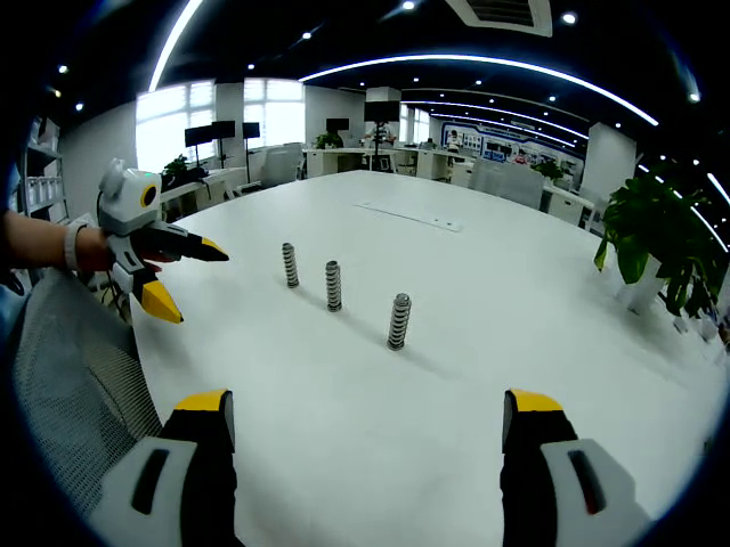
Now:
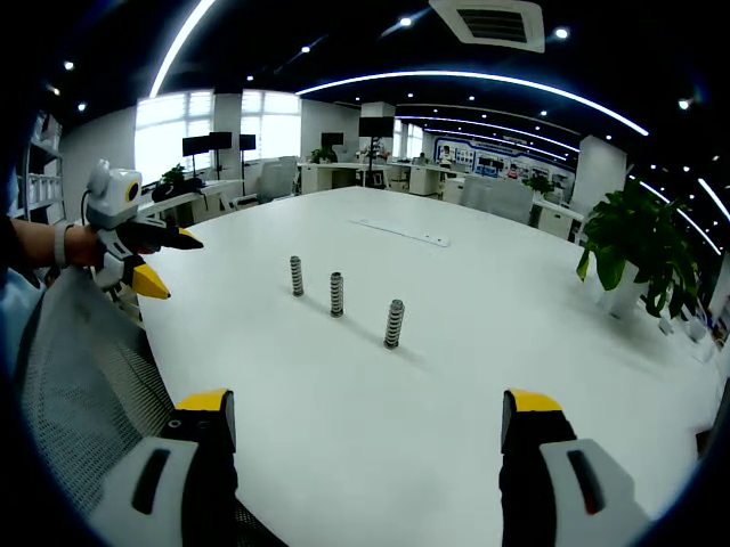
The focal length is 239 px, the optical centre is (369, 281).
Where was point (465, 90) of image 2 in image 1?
[472, 74]
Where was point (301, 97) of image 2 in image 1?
[304, 83]
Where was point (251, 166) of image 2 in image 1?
[255, 154]
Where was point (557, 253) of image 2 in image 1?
[572, 241]
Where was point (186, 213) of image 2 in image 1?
[190, 203]
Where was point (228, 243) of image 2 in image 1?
[229, 231]
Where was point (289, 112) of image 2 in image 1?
[292, 99]
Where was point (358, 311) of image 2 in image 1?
[360, 304]
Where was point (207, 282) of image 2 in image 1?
[201, 274]
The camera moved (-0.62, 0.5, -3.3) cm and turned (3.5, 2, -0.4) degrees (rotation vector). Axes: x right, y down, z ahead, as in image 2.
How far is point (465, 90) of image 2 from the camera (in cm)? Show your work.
In image 1: (472, 74)
Lens distortion: too large to triangulate
Depth ≈ 341.3 cm
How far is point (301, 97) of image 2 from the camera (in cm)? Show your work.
In image 1: (304, 83)
Lens distortion: too large to triangulate
Depth ≈ 432.2 cm
